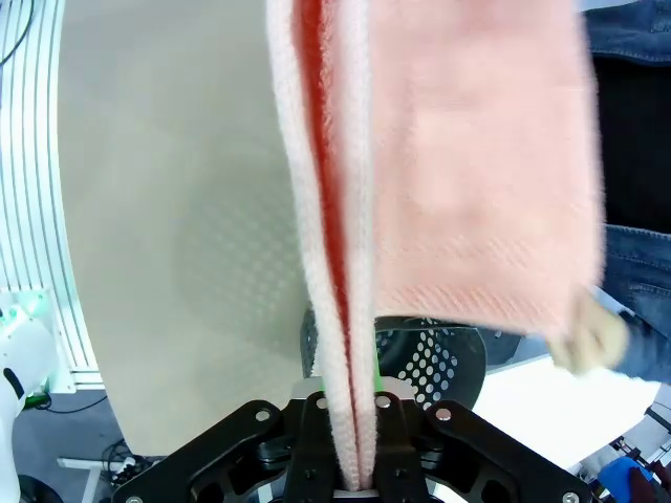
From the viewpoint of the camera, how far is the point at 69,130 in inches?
16.42

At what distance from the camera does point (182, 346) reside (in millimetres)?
552

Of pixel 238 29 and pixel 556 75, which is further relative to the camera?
pixel 238 29

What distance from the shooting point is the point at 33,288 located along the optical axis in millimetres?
578

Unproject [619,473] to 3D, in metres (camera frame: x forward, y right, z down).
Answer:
(1.557, 1.702, 1.295)

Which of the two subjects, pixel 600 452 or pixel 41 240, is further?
pixel 600 452

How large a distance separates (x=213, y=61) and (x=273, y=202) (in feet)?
0.72

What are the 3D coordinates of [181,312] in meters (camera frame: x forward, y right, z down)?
(0.537, -0.233, 0.082)

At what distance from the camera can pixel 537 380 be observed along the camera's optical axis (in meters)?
0.81

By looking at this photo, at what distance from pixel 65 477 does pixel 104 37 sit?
2346mm

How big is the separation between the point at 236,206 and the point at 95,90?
269mm

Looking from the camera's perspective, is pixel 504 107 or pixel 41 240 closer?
pixel 504 107

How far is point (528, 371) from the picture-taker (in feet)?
2.60

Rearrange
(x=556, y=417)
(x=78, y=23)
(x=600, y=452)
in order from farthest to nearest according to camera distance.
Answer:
(x=600, y=452), (x=556, y=417), (x=78, y=23)

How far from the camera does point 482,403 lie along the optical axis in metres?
0.78

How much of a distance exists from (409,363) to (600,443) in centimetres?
112.6

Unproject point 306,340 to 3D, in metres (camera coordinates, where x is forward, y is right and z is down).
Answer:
(0.546, -0.044, 0.119)

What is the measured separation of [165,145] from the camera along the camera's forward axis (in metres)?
0.46

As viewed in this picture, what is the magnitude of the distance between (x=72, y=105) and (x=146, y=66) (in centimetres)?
12.0

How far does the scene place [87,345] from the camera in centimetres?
64.4

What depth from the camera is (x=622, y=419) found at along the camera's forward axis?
3.539ft

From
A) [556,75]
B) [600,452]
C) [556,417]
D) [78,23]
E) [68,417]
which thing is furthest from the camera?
[600,452]

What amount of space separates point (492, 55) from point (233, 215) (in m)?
0.39
